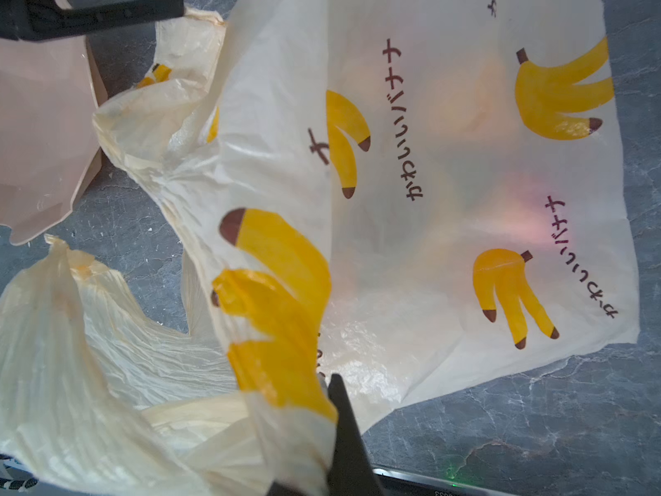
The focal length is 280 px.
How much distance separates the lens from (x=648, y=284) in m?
0.21

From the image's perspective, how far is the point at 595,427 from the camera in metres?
0.24

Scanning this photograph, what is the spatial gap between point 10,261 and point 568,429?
0.66m

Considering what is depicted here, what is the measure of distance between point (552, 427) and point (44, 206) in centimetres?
54.3

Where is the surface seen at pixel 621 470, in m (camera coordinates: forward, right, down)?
(0.239, 0.240, 0.171)

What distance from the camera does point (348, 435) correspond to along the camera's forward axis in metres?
0.07

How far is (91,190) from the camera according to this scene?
1.064 feet

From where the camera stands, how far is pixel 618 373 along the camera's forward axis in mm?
230

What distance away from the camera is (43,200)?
1.004 feet

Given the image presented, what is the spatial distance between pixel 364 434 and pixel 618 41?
377 mm

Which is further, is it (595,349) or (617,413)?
(617,413)

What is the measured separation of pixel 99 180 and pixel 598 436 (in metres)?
0.55

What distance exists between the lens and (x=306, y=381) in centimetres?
7.5

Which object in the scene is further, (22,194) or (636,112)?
(22,194)

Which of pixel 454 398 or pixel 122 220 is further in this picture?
pixel 122 220

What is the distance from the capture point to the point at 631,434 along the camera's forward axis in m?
0.23

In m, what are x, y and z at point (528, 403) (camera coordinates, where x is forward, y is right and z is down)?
(0.249, 0.173, 0.127)
